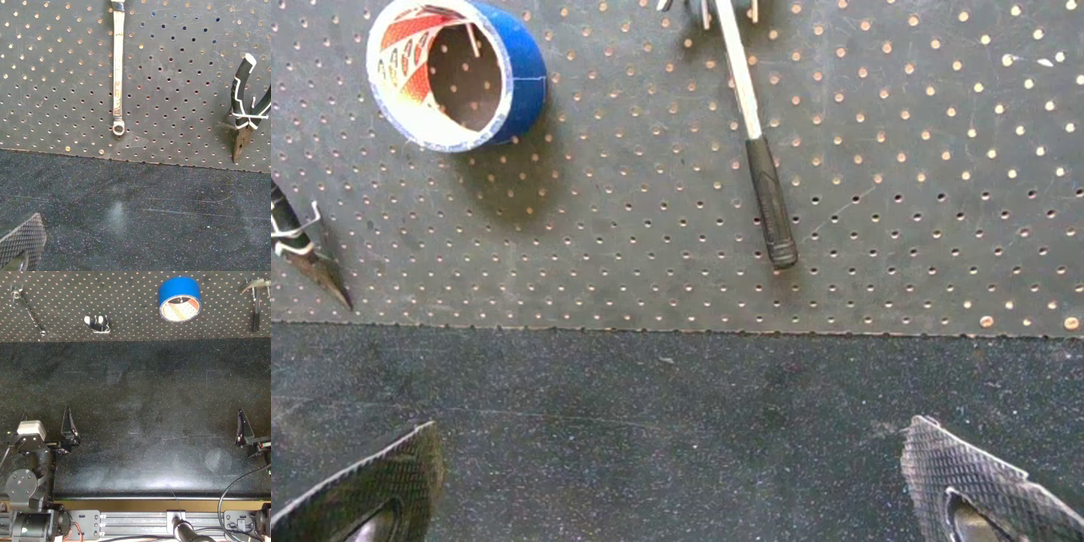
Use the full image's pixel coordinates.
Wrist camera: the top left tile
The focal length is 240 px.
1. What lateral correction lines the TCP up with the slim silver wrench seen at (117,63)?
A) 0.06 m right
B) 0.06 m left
B
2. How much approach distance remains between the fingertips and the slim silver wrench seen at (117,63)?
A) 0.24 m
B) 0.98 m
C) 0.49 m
A
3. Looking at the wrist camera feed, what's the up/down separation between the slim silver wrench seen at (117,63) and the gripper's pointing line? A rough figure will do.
0.02 m up
